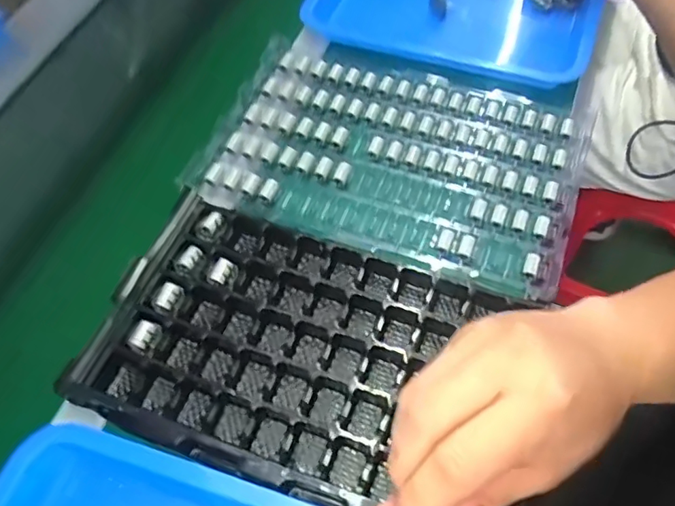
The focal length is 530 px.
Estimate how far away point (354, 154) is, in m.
0.515
